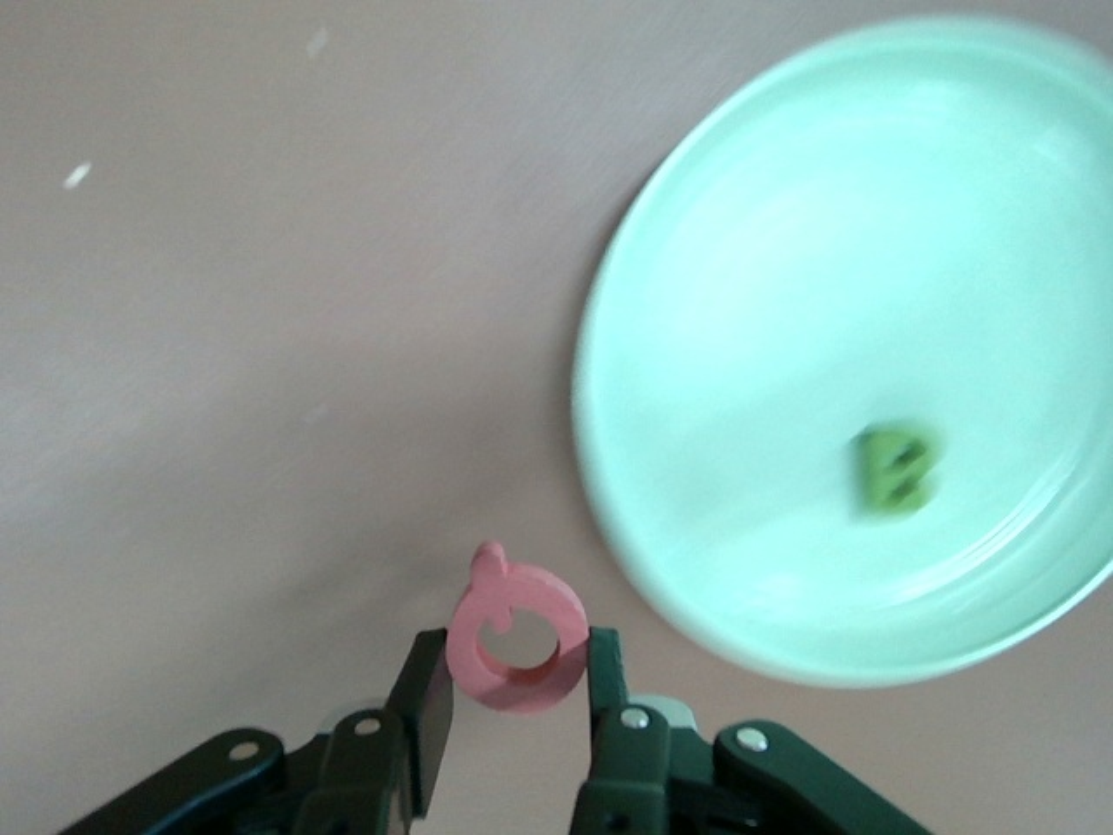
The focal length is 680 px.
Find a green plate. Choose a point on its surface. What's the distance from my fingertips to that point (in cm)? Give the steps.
Where the fingertips would meet: at (515, 665), depth ≈ 16.4 cm
Green plate: at (783, 261), depth ≈ 21.4 cm
Ahead = object depth - fingertip depth = 21.4 - 16.4 = 5.0 cm
Right of the fingertips ≈ 8.2 cm
Down from the fingertips ≈ -11.0 cm
Straight-line distance = √(ahead² + right² + down²) = √(5.0² + 8.2² + (-11.0)²) = 14.6 cm
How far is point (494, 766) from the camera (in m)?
0.247
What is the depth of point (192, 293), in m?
0.207
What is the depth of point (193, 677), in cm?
23.2
